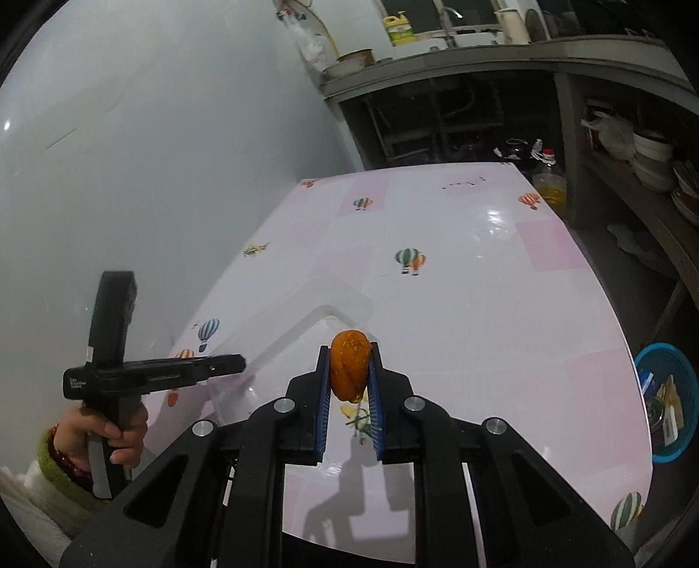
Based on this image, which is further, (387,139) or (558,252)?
(387,139)

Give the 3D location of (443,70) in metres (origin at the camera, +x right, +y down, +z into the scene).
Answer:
(0.394, -0.888, 0.771)

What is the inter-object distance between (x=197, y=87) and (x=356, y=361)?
68.0cm

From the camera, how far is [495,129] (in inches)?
42.37

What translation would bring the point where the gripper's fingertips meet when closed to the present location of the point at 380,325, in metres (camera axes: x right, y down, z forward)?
(0.032, 0.000, 0.133)

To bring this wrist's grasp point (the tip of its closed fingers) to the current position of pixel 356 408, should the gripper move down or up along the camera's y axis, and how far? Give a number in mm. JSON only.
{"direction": "down", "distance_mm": 61}

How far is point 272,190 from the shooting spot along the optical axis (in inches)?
27.68

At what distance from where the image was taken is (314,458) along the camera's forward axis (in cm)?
6.3

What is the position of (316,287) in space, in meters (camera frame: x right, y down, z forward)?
(-0.039, -0.001, 0.346)

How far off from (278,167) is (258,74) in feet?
1.090

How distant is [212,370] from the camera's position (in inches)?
8.34

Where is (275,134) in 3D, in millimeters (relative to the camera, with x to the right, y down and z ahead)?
(-220, -469, 702)

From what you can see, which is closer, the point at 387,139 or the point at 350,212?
the point at 350,212

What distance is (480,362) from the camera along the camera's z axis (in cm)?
19.0

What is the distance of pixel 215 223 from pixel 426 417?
1.887ft

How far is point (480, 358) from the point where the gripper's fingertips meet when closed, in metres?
0.126

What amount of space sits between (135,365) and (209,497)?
0.157m

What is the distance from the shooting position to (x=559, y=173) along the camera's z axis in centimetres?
73.3

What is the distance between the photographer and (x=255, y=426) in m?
0.066

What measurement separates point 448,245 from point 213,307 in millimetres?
371

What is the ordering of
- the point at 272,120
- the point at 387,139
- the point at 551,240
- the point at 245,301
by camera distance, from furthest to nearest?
the point at 387,139 → the point at 272,120 → the point at 245,301 → the point at 551,240

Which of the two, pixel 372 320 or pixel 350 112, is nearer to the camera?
pixel 372 320

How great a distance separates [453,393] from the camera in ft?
0.597

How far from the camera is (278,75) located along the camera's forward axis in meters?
0.693

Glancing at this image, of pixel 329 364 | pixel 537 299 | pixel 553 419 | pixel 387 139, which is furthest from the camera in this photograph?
pixel 387 139

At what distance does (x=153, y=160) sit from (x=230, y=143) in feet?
0.759

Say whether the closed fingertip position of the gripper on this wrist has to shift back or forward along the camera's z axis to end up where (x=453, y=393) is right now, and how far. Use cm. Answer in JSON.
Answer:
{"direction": "forward", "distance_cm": 5.3}
